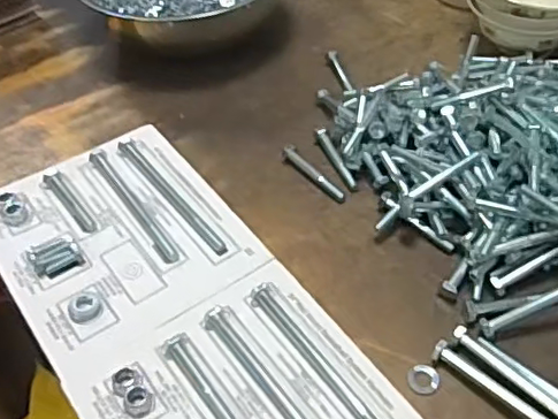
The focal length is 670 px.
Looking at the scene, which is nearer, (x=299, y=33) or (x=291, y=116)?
(x=291, y=116)

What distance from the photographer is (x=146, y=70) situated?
0.79 m

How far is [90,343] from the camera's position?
0.53 m

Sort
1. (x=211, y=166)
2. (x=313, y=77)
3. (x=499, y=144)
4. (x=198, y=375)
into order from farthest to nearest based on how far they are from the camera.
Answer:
(x=313, y=77), (x=211, y=166), (x=499, y=144), (x=198, y=375)

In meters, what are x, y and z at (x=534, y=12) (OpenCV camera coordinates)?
(0.274, -0.212, 0.689)

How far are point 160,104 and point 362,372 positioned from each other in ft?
1.27

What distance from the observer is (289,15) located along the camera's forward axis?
0.85 metres

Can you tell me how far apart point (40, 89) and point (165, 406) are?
1.450 ft

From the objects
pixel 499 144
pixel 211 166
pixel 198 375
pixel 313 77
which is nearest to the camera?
pixel 198 375

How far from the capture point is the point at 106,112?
0.74 metres

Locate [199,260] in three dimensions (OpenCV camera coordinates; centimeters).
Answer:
(-6.7, 4.3, 58.3)

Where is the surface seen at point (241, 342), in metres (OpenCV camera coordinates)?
(-0.029, 0.102, 0.526)

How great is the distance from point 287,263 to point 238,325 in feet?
0.24

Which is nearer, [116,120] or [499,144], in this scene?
[499,144]

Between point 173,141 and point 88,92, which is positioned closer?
point 173,141

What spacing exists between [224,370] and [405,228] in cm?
20.4

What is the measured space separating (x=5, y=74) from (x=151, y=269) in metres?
0.37

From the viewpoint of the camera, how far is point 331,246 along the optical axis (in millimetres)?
594

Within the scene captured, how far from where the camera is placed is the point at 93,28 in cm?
87.4

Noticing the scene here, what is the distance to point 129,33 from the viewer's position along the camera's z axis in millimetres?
778

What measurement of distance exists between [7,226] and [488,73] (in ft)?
1.65

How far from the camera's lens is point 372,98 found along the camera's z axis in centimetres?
67.0

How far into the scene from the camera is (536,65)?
713 mm
